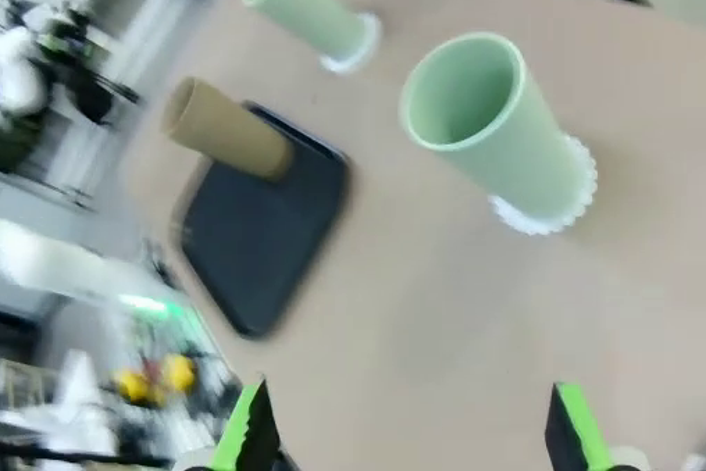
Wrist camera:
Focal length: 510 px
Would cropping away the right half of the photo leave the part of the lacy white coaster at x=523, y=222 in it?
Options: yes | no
no

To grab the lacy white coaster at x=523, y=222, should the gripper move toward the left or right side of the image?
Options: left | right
right

